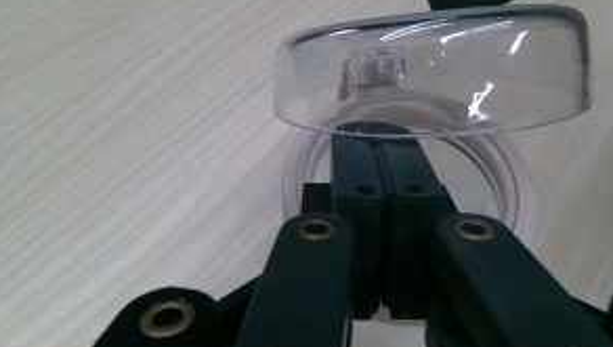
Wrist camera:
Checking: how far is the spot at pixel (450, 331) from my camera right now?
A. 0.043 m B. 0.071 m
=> B. 0.071 m
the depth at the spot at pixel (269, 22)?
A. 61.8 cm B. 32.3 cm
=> B. 32.3 cm
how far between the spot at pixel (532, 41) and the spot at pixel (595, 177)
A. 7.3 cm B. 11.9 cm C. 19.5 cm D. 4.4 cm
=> C. 19.5 cm
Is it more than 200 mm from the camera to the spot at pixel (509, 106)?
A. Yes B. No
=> B. No
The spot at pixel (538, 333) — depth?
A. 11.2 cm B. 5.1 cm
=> B. 5.1 cm
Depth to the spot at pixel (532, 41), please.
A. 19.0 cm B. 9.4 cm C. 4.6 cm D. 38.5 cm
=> B. 9.4 cm
